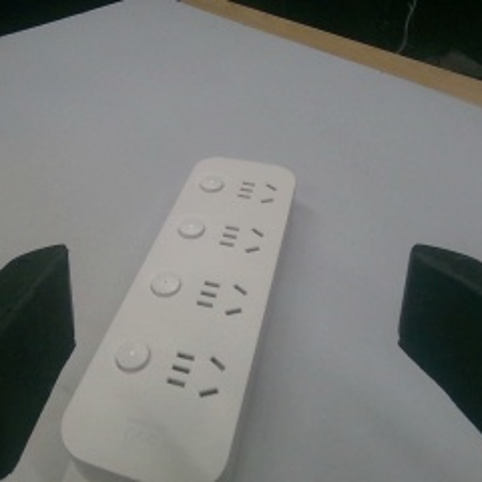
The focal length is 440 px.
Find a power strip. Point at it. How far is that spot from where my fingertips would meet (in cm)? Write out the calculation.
Where the fingertips would meet: at (222, 266), depth: about 11.2 cm
Power strip: at (155, 408), depth: about 17.3 cm
Ahead = object depth - fingertip depth = 17.3 - 11.2 = 6.1 cm
Right of the fingertips: about -2.2 cm
Down from the fingertips: about 6.0 cm
Distance = sqrt(ahead^2 + right^2 + down^2) = sqrt(6.1^2 + (-2.2)^2 + 6.0^2) = 8.8 cm
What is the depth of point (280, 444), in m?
0.194
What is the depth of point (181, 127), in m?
0.391
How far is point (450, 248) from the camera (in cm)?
27.8
